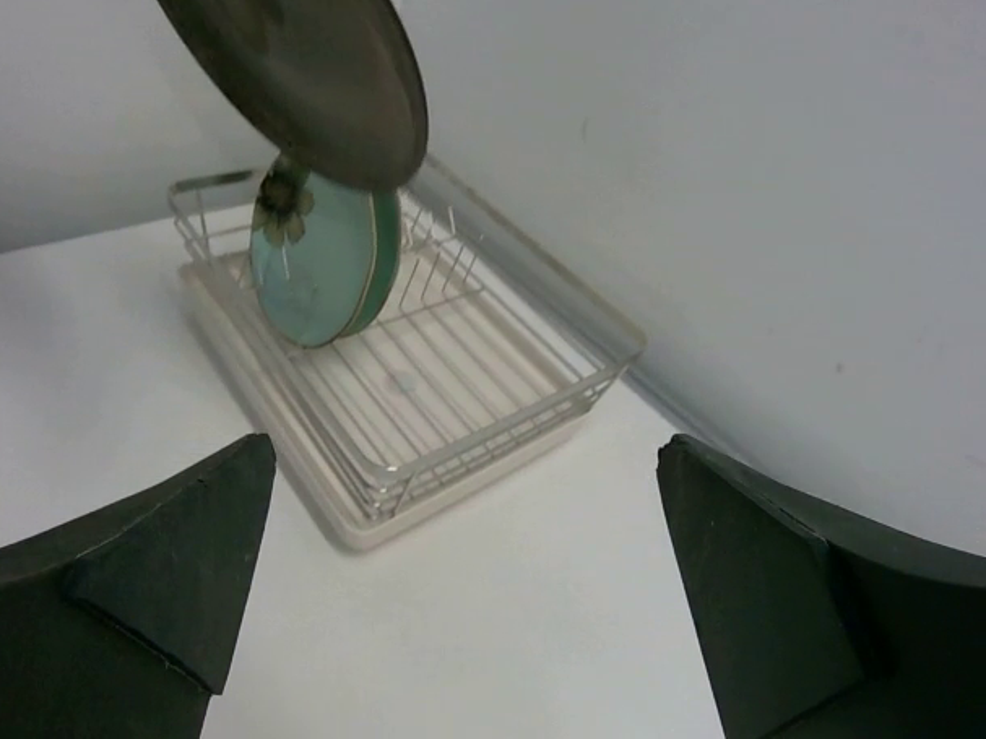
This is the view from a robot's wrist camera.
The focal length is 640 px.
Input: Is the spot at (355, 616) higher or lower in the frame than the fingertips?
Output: lower
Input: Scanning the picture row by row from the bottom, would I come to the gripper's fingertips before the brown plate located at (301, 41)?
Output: yes
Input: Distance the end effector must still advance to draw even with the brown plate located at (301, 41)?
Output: 306 mm
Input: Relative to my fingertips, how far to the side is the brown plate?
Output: 99 mm left
